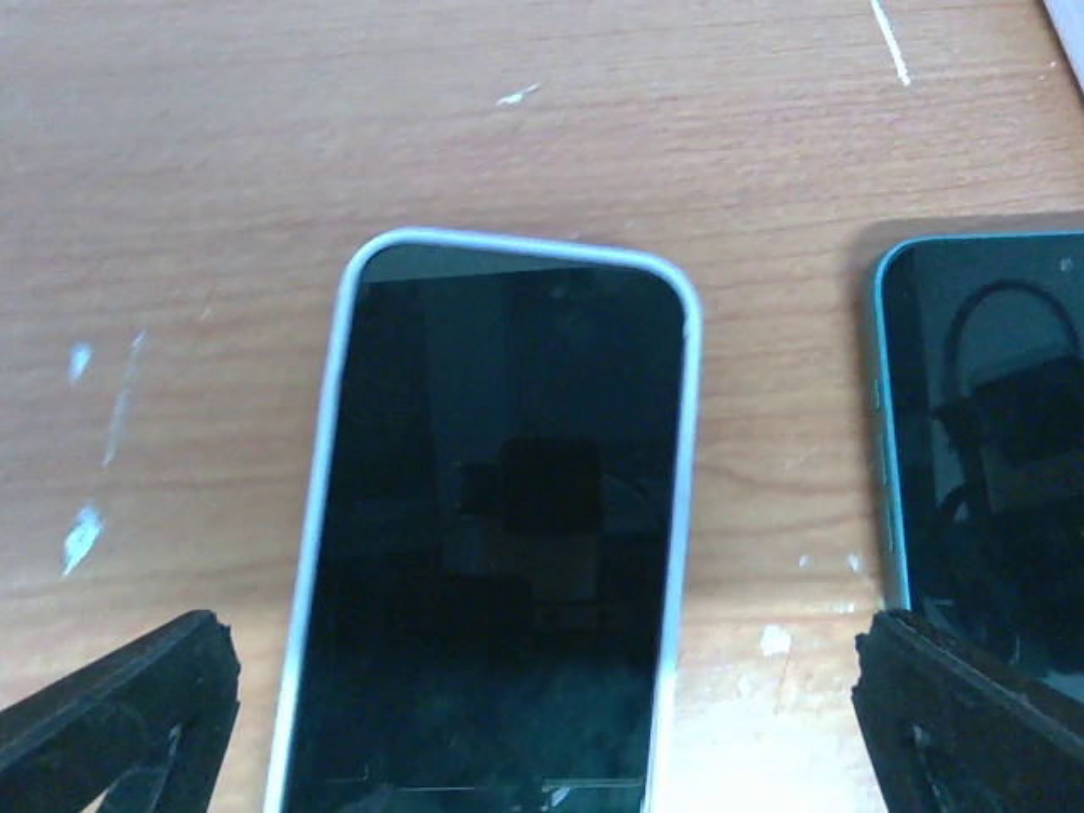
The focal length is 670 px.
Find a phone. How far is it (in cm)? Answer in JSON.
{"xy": [483, 642], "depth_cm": 13.3}
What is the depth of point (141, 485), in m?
0.142
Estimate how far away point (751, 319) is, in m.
0.150
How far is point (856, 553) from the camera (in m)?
0.145
